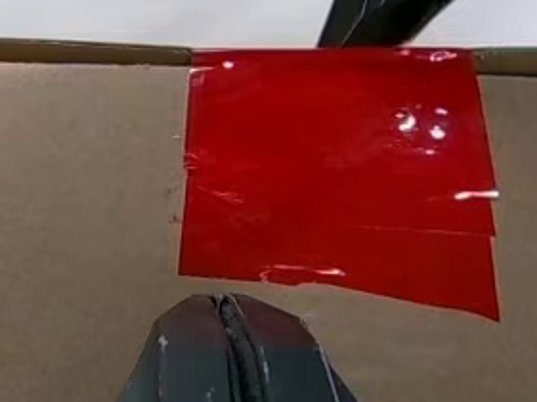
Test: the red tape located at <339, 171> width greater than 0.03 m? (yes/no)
yes

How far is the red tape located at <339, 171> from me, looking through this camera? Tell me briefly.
The distance from the camera to the red tape located at <339, 171> is 0.111 m.

